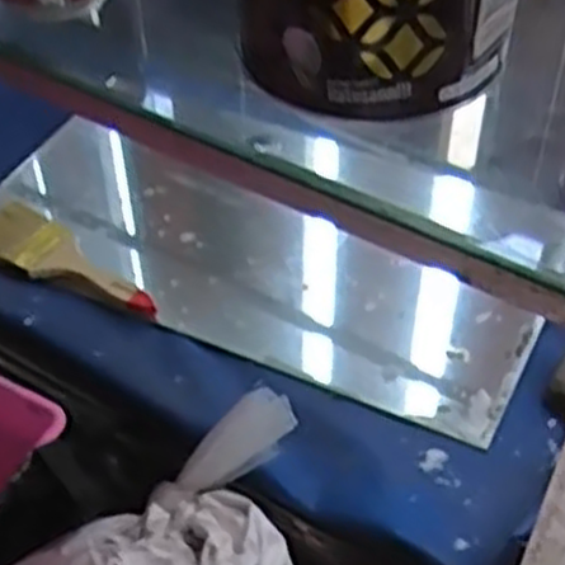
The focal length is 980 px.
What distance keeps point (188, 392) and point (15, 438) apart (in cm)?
13.1

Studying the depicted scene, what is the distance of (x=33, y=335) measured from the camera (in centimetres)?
77.9

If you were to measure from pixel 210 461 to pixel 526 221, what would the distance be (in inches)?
14.81

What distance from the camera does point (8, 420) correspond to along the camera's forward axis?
726mm

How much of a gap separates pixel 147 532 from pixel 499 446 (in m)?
0.260

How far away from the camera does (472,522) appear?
648mm

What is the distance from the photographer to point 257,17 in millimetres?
517

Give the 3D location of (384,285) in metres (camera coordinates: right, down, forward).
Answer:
(0.129, 0.003, 1.254)

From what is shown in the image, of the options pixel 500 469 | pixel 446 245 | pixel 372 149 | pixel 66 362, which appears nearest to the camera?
pixel 446 245

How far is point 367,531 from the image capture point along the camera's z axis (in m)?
0.651

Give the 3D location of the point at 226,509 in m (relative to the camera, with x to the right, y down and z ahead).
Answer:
(-0.037, 0.152, 0.651)

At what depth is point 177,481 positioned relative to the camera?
0.679 metres

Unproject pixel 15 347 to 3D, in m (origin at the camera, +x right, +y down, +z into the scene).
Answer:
(-0.209, 0.051, 0.775)

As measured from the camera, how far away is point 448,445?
0.712m

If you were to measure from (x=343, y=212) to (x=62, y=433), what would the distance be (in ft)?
1.007

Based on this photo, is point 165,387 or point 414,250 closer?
point 414,250

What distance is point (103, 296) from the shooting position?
2.646 feet

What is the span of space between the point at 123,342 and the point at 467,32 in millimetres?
400

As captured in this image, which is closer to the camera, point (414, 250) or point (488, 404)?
point (414, 250)

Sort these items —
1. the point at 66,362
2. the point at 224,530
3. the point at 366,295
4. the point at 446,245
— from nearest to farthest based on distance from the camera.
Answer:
the point at 446,245 < the point at 224,530 < the point at 66,362 < the point at 366,295

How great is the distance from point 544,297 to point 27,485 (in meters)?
0.375

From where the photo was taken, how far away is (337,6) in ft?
1.550

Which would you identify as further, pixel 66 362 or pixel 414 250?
pixel 66 362
